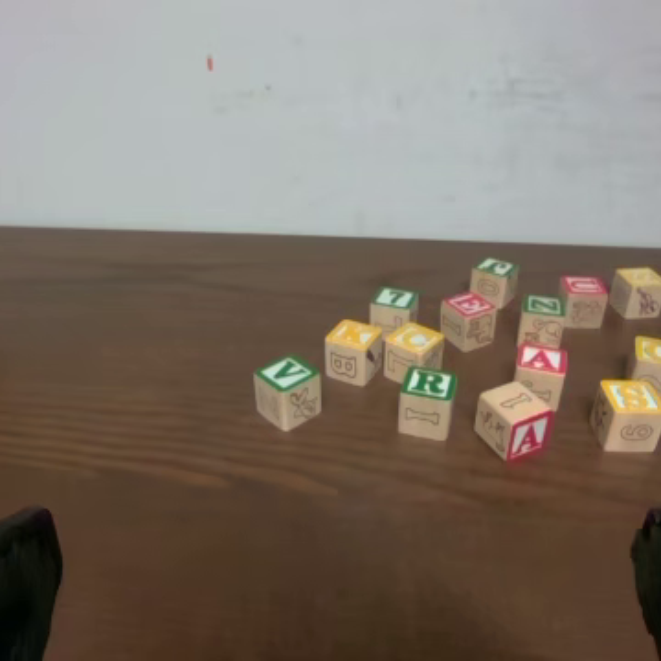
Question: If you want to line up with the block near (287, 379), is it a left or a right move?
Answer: Left

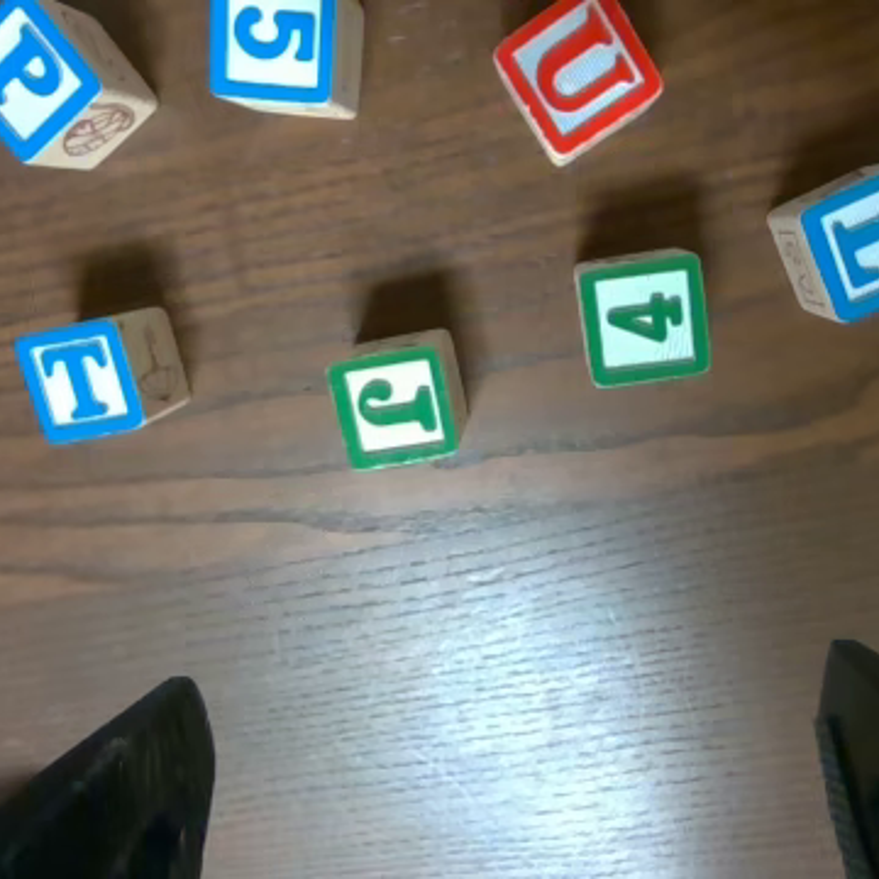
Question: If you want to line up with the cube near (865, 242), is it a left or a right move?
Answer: Right

